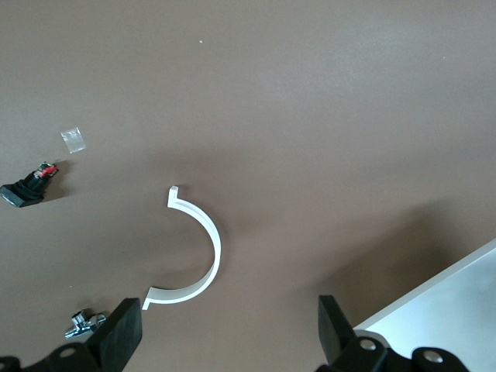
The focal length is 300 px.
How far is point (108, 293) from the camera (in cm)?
46.3
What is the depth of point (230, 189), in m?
0.432
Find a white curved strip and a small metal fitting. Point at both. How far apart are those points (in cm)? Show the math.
White curved strip: at (157, 296), depth ≈ 45.6 cm
Small metal fitting: at (85, 323), depth ≈ 45.9 cm
Offset in the image plane ≈ 12.1 cm
Depth offset = 45.9 - 45.6 = 0.3 cm
Total distance = √(offset in the image plane² + depth offset²) = √(12.1² + 0.3²) = 12.1 cm
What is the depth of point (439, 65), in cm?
40.3
